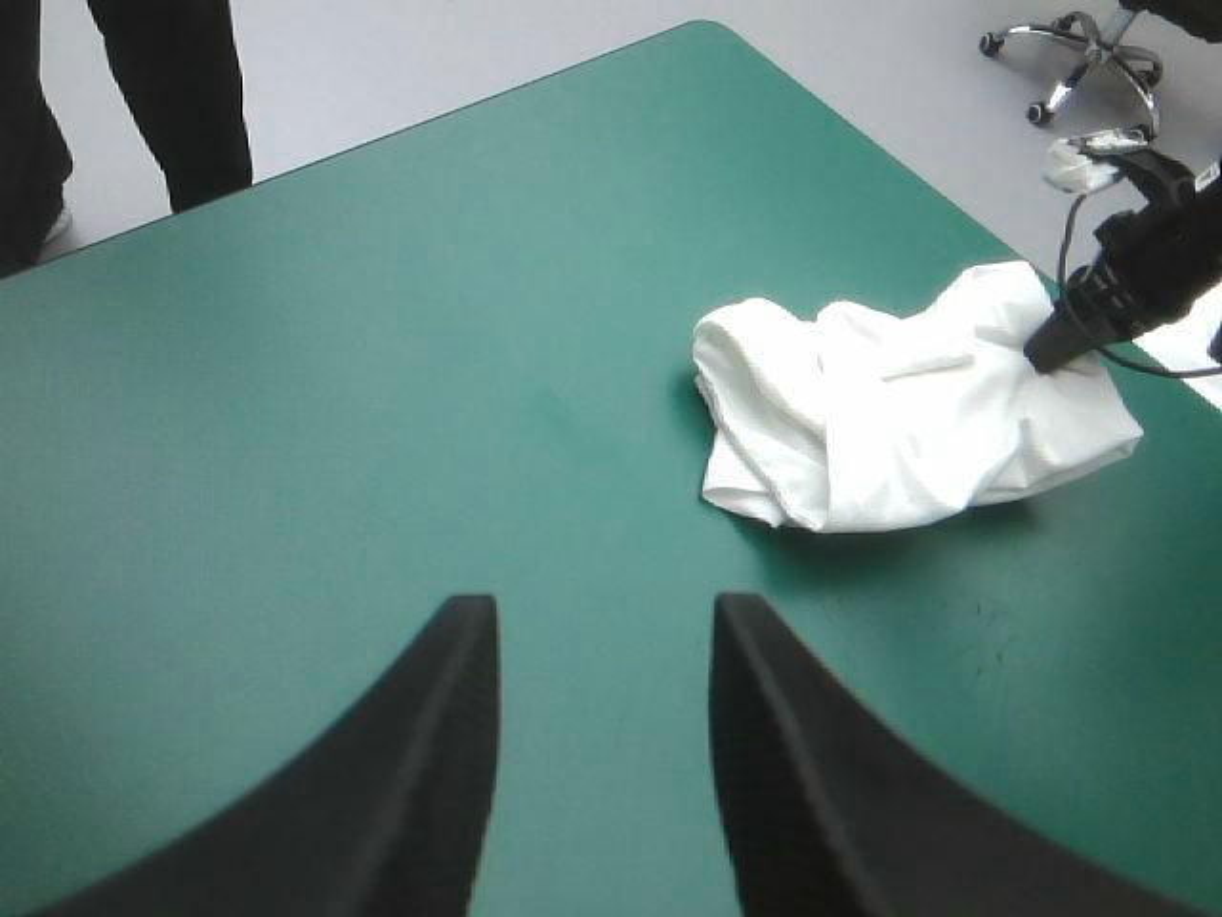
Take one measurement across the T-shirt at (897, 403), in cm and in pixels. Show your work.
True span ≈ 24.0 cm
Edge pixels: (715, 430), (1108, 372)
Apparent span = √((1108 - 715)² + (430 - 372)²) = 397 px
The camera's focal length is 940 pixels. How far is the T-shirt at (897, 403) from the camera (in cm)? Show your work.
Distance from the camera = focal length · true span / apparent span = 940 · 24.0 / 397 = 56.8 cm
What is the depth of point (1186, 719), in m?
0.568
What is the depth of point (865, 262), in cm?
74.4
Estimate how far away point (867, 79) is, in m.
2.270
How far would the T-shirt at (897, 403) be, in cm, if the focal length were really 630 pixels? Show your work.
Distance from the camera = focal length · true span / apparent span = 630 · 24.0 / 397 = 38.1 cm
